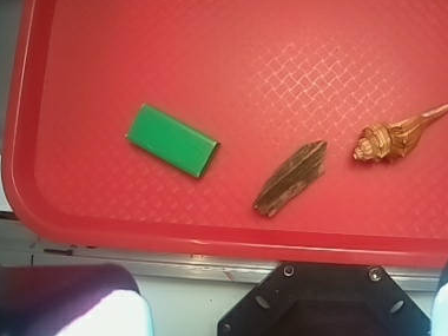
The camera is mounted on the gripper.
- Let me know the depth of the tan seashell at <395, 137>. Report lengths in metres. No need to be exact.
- 0.27 m.
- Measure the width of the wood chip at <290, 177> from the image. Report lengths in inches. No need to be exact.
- 1 in.
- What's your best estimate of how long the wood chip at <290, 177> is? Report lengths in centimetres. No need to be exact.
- 6 cm.
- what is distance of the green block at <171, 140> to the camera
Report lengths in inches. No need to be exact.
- 11 in.
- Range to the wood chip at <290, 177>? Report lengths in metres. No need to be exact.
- 0.27 m.
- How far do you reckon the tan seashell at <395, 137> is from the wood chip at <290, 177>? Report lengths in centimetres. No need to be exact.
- 8 cm.
